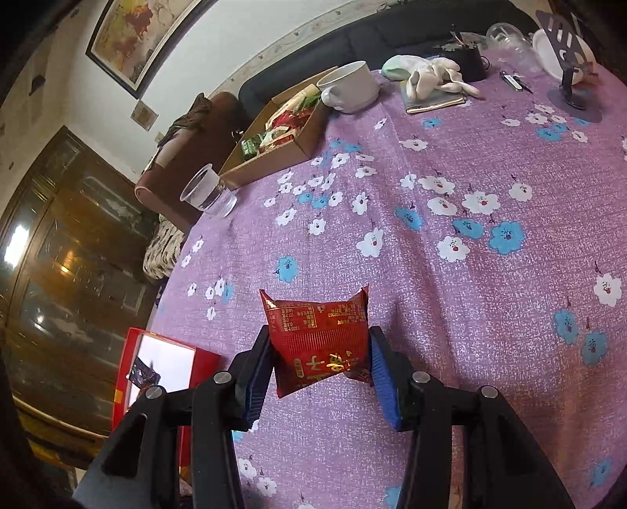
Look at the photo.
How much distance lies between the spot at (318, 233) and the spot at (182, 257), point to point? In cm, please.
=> They're about 29 centimetres apart.
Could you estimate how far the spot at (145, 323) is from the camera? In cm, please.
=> 241 centimetres from the camera.
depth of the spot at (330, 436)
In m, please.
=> That's 0.13 metres.
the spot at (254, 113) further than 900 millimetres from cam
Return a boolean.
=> true
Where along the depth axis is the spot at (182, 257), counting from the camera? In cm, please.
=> Somewhere near 37 centimetres.
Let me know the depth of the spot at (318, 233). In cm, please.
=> Around 22 centimetres.
